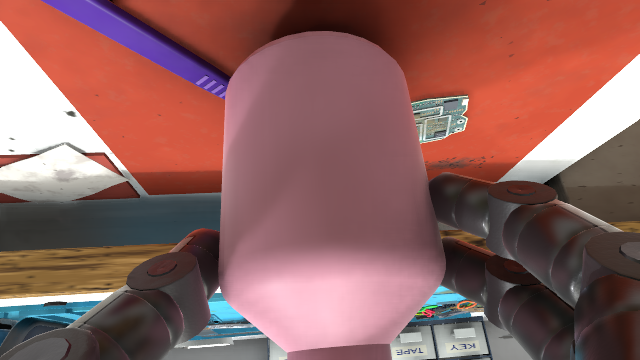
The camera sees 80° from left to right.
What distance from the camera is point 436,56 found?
16.7 centimetres

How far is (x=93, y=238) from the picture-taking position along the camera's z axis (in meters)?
0.361

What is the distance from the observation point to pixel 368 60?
119 millimetres

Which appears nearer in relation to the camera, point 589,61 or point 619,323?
point 619,323

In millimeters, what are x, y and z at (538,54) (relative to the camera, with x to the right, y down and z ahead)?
(98, -56, 171)

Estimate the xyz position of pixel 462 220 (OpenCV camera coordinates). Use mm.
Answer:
(40, 11, 107)

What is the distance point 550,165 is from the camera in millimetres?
288

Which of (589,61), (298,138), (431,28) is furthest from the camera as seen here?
(589,61)

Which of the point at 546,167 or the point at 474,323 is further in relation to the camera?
the point at 474,323

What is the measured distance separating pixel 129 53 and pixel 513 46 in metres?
0.160

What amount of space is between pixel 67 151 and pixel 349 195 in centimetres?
19.0

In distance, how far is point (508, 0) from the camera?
0.142m

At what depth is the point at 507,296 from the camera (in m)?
0.100

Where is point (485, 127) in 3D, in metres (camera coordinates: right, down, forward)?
(0.098, -0.031, 0.226)

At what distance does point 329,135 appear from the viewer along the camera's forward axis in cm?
10.3

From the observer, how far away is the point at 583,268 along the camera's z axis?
0.235ft

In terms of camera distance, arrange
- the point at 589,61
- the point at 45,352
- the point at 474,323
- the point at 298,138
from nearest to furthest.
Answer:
the point at 45,352 < the point at 298,138 < the point at 589,61 < the point at 474,323

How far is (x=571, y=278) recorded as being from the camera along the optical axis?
7.4 centimetres

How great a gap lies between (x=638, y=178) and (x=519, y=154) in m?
0.141

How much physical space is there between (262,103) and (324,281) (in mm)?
55

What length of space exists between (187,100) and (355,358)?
13.8cm

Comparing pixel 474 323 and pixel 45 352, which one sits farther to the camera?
pixel 474 323

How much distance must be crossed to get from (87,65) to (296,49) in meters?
0.096
